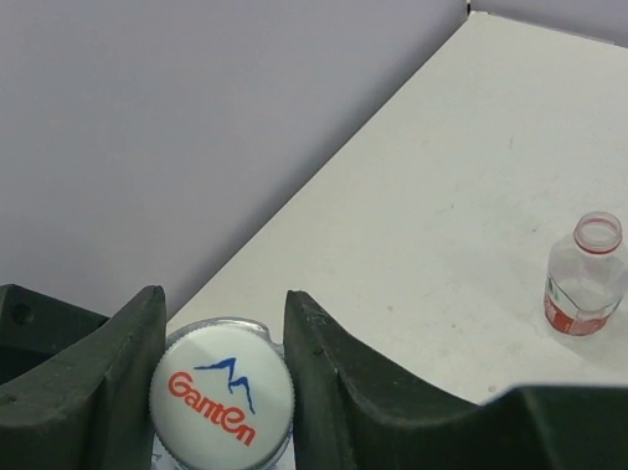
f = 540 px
Operator: Judging sizes from this photo as if everything were the same distance away, would you overestimate or underestimate the size of the small bottle at [591, 279] relative to the white cap at [221, 385]?
Robot: underestimate
Operator: If the small bottle at [591, 279] were shoved to the right across the picture, would it head toward the edge or the middle?
Robot: the edge
Operator: To place a cup beside the small bottle at [591, 279] on the side away from the white cap at [221, 385], should it go left or right of the small bottle at [591, 279] in the image?
Robot: right
